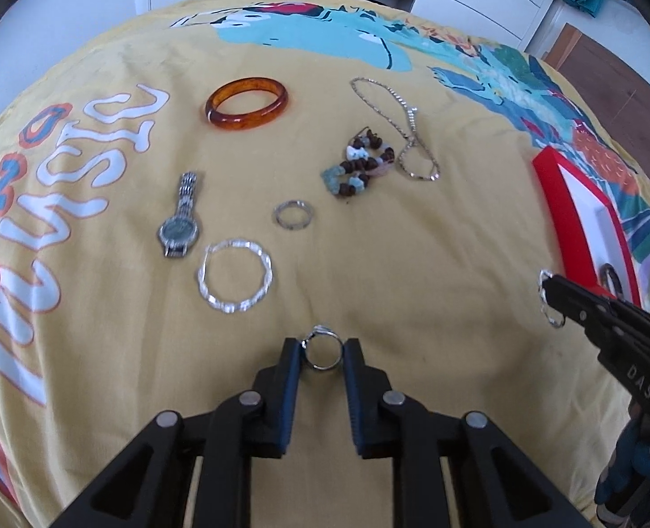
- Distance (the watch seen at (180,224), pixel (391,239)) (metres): 0.126
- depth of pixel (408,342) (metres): 0.134
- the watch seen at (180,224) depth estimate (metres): 0.142
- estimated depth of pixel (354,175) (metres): 0.180
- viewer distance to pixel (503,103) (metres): 0.367
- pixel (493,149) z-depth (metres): 0.255
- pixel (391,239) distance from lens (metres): 0.163
